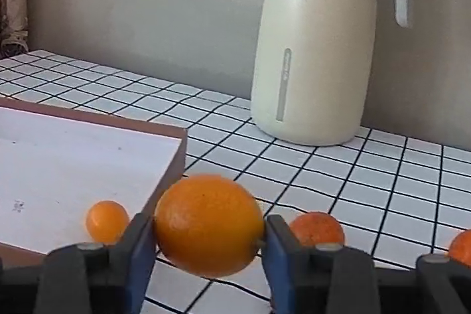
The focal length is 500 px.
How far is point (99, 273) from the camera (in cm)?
9.6
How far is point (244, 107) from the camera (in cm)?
64.8
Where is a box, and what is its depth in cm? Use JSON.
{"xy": [16, 178], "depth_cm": 41.6}
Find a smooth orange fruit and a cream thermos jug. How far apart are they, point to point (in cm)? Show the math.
Smooth orange fruit: at (207, 220), depth ≈ 13.4 cm
Cream thermos jug: at (318, 16), depth ≈ 50.0 cm
Difference across the image ≈ 17.2 cm
Depth difference = 50.0 - 13.4 = 36.6 cm
Total distance = √(difference across the image² + depth difference²) = √(17.2² + 36.6²) = 40.4 cm
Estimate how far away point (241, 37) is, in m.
0.70
